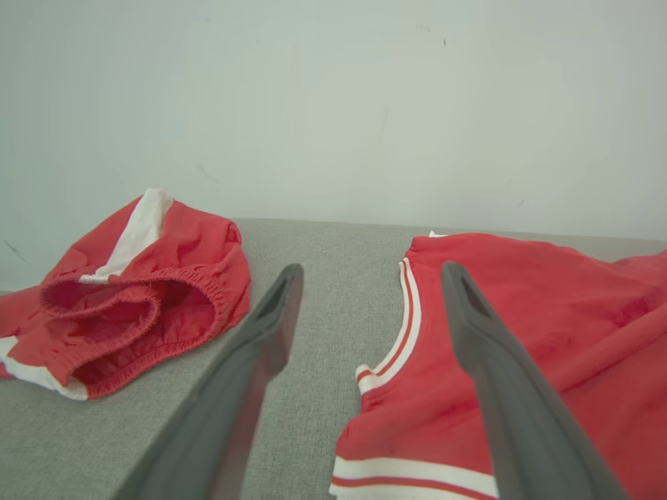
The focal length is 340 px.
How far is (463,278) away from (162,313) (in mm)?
252

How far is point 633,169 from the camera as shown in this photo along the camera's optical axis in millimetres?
547

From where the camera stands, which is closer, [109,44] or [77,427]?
[77,427]

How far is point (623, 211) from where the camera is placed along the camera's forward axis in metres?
0.58

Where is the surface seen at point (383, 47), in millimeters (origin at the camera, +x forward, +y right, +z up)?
(526, 79, 315)

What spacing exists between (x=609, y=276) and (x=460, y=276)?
0.27 m

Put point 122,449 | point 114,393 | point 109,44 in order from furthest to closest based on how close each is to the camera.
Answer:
1. point 109,44
2. point 114,393
3. point 122,449

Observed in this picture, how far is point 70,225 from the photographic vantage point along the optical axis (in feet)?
2.36

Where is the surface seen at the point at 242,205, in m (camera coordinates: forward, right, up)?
(0.661, -0.170, 0.083)

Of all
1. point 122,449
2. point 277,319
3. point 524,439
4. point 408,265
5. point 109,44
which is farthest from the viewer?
point 109,44

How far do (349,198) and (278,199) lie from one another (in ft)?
0.43

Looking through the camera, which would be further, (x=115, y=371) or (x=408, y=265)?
(x=408, y=265)

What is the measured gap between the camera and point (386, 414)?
0.17 metres

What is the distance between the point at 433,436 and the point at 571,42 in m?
0.61

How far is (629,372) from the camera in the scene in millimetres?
201

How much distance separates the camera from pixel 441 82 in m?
0.54

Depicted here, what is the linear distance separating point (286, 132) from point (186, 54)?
19.1 centimetres

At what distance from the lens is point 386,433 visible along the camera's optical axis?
0.557 ft

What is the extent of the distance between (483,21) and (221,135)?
45.9cm

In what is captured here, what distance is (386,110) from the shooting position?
562 millimetres

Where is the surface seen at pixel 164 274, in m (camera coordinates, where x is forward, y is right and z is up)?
(0.257, -0.122, -0.018)

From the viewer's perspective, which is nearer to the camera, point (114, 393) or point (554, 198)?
point (114, 393)

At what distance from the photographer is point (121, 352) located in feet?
0.79
